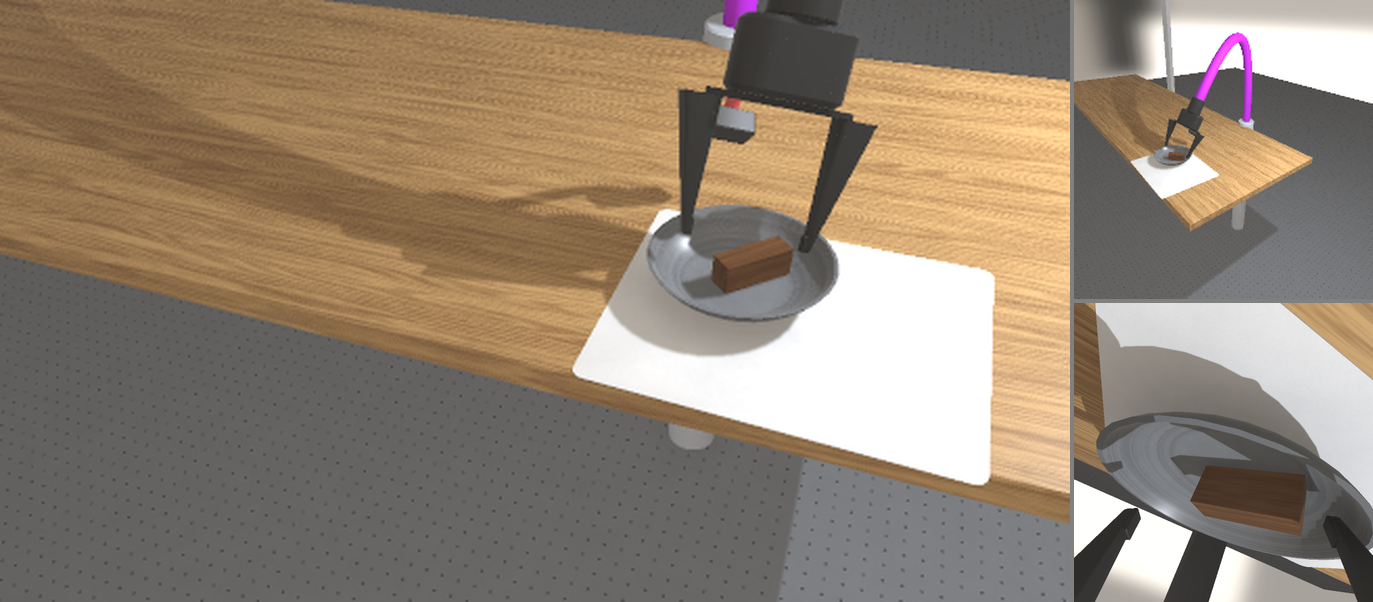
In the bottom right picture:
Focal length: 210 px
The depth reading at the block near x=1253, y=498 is 12 cm.
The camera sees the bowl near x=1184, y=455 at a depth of 15 cm.
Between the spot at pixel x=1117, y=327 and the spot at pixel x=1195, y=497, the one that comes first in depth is the spot at pixel x=1117, y=327.
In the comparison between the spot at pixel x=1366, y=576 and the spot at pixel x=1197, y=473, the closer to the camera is the spot at pixel x=1366, y=576.
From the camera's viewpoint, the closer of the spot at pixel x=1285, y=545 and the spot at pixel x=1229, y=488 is the spot at pixel x=1229, y=488.
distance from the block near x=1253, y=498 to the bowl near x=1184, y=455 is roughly 6 cm
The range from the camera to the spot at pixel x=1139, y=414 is 13 cm.
